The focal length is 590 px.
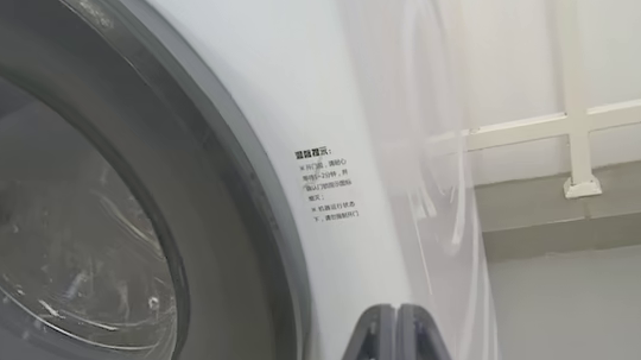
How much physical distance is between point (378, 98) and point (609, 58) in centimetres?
103.2

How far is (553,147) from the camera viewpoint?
1.288 metres

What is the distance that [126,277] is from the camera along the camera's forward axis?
1.606ft

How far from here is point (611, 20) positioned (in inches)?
46.24

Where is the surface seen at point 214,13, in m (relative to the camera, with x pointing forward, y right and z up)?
(0.345, -0.058, 0.090)

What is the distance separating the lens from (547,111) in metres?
1.232

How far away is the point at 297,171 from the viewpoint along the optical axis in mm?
363

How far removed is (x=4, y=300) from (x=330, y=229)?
1.174 ft

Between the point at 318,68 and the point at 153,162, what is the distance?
0.110 meters

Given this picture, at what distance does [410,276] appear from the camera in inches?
14.90

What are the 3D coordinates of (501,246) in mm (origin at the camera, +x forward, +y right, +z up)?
(1218, 382, -138)

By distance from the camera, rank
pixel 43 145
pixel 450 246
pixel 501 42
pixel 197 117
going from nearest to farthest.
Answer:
pixel 197 117, pixel 43 145, pixel 450 246, pixel 501 42

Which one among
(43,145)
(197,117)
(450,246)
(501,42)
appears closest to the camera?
(197,117)

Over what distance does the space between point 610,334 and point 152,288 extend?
0.759 m

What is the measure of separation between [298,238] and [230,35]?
0.408ft

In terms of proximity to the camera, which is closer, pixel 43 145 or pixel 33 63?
pixel 33 63

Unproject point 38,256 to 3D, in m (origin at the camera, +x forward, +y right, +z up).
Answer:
(0.510, -0.238, -0.065)

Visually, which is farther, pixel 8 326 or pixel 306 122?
pixel 8 326

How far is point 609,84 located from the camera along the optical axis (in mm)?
1215

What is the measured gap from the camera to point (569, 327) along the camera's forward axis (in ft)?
3.102

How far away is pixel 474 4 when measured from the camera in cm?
121.3

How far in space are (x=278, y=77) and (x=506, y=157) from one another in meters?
1.077

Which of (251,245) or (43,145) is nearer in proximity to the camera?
(251,245)
